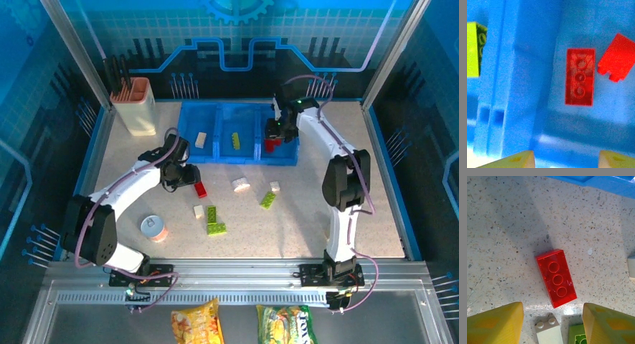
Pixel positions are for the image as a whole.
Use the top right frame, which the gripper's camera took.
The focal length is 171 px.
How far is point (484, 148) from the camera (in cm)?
12.0
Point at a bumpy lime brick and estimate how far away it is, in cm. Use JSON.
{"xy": [472, 50], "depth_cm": 19.9}
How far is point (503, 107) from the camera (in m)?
0.116
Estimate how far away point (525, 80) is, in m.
0.138
